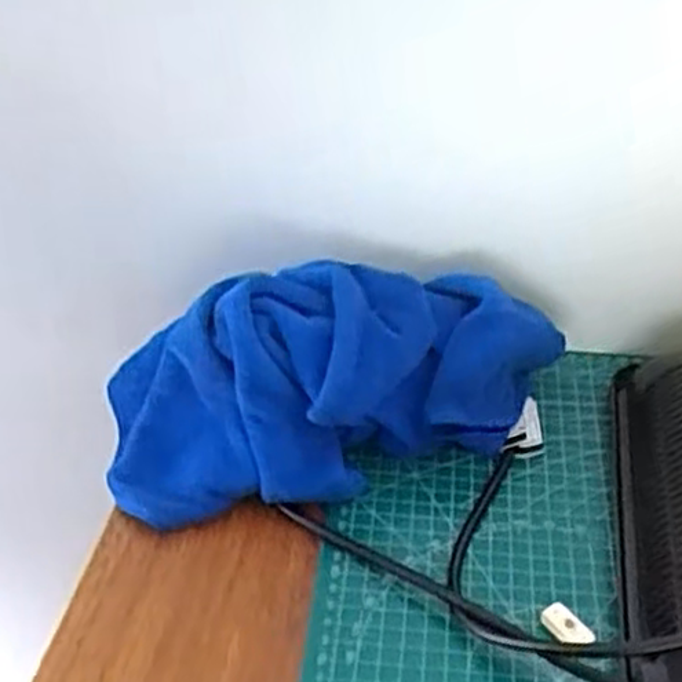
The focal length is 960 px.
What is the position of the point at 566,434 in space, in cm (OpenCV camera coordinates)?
(12.7, 5.3, 53.3)

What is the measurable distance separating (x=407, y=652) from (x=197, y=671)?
0.09 meters

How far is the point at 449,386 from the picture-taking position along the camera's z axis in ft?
1.64

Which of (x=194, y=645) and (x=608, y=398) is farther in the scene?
(x=608, y=398)

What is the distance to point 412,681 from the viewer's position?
40.8cm

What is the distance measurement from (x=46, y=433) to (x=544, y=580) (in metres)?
0.47

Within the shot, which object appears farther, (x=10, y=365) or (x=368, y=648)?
(x=10, y=365)

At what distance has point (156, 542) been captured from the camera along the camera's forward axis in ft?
1.57

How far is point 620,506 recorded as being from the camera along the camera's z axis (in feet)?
1.58

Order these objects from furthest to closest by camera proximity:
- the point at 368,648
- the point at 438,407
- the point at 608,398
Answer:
the point at 608,398, the point at 438,407, the point at 368,648

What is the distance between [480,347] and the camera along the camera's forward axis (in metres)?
0.50

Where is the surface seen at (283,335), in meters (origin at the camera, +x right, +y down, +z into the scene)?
(-0.028, -0.002, 0.481)

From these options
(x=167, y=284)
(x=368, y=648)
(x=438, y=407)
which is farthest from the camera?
(x=167, y=284)

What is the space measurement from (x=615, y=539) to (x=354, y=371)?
6.13 inches

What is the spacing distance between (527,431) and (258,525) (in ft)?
0.51

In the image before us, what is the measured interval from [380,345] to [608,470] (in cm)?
14.3

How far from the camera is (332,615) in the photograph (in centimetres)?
43.7

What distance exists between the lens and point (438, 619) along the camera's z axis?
43.3 cm

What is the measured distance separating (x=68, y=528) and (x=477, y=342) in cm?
49.2

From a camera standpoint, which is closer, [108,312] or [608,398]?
[608,398]

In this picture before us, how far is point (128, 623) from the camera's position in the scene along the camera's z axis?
43.6 cm

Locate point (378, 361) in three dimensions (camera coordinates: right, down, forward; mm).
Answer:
(19, 11, 485)

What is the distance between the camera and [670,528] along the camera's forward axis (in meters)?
0.43
